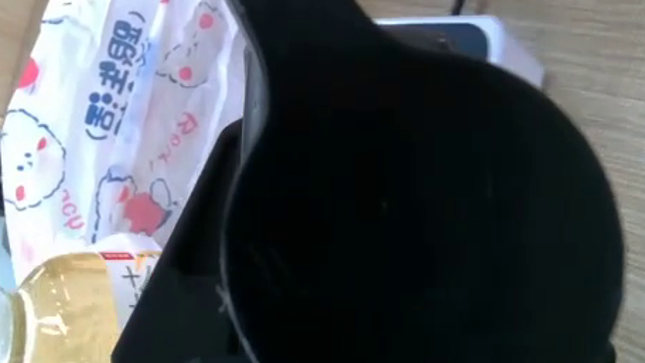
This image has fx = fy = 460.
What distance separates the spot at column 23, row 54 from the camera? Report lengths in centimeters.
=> The camera is 61.6 cm from the spot at column 23, row 54.
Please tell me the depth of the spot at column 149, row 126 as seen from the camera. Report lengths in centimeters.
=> Around 36.9 cm.
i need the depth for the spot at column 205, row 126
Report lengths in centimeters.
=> The spot at column 205, row 126 sits about 35.6 cm away.
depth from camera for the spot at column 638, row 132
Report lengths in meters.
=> 0.202 m.
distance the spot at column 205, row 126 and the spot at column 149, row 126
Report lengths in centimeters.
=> I'd say 5.3 cm.
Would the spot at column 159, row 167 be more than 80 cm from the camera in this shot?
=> no
